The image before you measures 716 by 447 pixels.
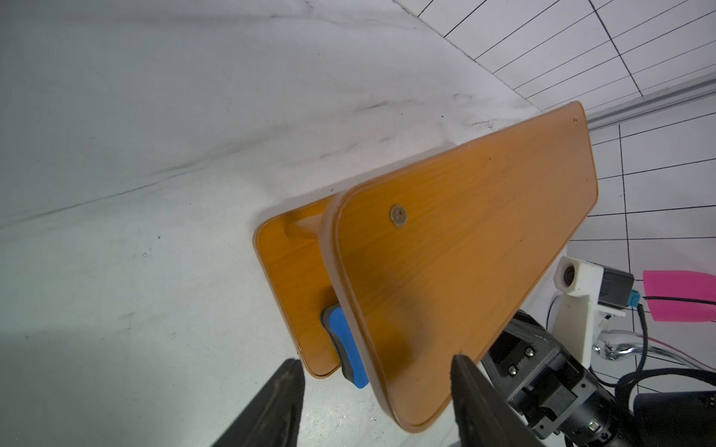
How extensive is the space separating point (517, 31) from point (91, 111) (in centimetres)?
49.7

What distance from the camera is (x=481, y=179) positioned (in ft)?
0.444

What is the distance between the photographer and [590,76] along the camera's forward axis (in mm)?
474

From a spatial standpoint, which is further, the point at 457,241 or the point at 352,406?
the point at 352,406

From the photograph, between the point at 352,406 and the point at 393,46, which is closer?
the point at 352,406

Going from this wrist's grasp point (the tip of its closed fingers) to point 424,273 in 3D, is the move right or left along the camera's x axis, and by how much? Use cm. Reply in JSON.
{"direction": "right", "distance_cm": 2.3}

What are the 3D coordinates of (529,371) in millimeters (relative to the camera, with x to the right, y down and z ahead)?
(127, 110, 201)

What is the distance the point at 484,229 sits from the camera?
134mm

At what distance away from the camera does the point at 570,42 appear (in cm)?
40.0

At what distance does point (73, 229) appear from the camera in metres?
0.145

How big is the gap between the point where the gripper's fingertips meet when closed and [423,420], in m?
0.032

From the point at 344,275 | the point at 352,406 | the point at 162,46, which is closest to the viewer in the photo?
the point at 344,275

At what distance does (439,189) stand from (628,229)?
2.263 ft

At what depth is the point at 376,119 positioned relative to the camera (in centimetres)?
28.3

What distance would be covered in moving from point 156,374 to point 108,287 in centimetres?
5.9

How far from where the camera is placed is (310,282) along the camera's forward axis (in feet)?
0.714

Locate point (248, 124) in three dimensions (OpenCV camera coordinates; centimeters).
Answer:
(-9.9, -7.6, 20.4)

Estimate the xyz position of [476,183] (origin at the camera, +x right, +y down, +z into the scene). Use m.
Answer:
(0.056, -0.020, 0.132)

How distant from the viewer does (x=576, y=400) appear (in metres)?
0.195

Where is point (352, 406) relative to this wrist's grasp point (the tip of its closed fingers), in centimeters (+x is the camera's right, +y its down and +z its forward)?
(-1.7, 11.3, 14.5)

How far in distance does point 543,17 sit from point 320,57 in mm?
337

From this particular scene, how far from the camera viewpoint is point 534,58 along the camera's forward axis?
1.425 ft

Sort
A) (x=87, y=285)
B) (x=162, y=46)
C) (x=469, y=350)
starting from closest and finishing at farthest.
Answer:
(x=469, y=350) → (x=87, y=285) → (x=162, y=46)

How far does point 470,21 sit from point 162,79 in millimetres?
385

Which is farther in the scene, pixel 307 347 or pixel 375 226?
pixel 307 347

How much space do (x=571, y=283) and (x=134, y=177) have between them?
33.3cm

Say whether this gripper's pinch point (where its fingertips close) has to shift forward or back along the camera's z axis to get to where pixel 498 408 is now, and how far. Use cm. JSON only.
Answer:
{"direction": "back", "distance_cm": 2.8}
